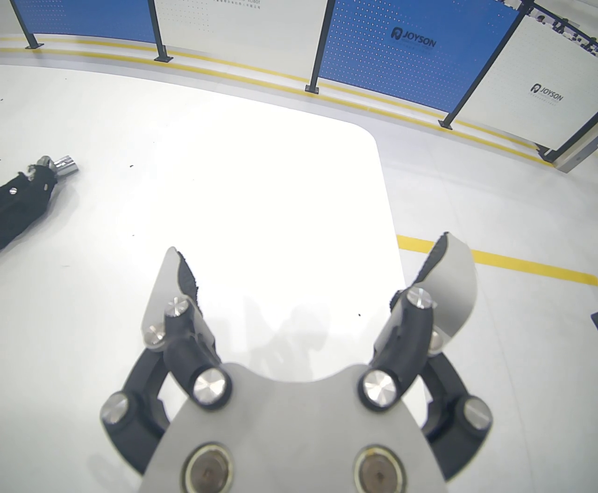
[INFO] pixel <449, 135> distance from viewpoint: 6.8 ft
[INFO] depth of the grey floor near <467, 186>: 5.4 ft
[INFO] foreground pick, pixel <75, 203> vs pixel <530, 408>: pixel <75, 203>
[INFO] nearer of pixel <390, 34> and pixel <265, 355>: pixel <265, 355>
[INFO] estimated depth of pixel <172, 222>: 0.8 ft
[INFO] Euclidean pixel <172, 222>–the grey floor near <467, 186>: 6.7 ft
